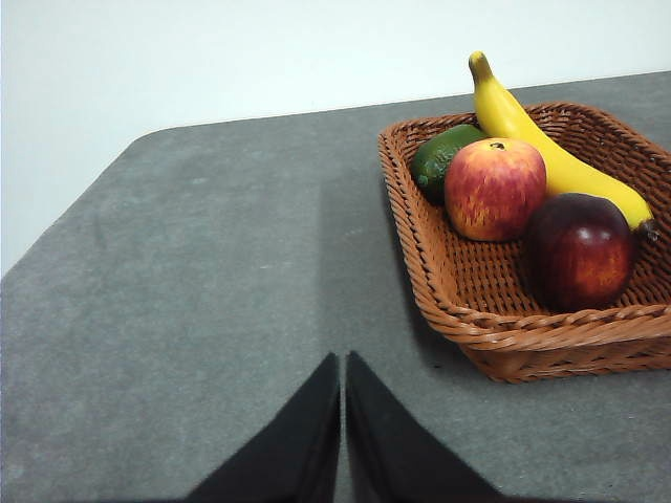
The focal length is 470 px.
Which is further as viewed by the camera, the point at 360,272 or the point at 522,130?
the point at 522,130

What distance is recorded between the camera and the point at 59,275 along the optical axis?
0.396 m

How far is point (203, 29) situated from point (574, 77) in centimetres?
53.4

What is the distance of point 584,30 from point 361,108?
0.330 meters

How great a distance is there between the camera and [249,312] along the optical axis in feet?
1.084

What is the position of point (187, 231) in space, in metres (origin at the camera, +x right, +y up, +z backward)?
(-0.144, 0.020, -0.439)

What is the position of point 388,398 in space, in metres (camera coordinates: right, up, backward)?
(0.009, -0.029, -0.096)

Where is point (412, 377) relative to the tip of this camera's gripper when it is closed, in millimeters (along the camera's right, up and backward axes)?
(38, -41, -144)

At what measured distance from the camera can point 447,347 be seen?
0.930ft

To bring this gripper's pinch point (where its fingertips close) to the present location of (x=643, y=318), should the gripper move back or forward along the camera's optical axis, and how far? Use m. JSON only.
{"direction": "forward", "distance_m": 0.081}

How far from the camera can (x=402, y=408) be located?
9.3 cm

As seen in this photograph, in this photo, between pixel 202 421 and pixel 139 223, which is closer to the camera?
pixel 202 421

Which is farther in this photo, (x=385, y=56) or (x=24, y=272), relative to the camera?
(x=385, y=56)

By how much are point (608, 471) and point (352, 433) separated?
166 mm

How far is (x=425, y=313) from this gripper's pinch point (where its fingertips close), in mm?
109

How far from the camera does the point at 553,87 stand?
69.8 cm

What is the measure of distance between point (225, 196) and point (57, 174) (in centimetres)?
40.1

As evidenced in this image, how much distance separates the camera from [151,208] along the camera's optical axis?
1.602ft

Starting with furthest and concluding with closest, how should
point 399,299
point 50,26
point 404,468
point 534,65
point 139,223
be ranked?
point 534,65
point 50,26
point 139,223
point 399,299
point 404,468

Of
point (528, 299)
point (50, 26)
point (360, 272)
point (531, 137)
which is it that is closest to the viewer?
point (528, 299)

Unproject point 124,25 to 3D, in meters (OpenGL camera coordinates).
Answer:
(-0.290, 0.300, -0.632)

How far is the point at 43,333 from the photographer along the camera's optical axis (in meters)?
0.333

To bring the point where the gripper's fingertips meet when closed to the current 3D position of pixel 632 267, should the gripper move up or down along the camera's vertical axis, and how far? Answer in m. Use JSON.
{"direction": "up", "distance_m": 0.021}

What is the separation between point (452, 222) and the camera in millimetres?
355

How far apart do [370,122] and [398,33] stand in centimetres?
13.0

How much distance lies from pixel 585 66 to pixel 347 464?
700 millimetres

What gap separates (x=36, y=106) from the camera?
0.677 meters
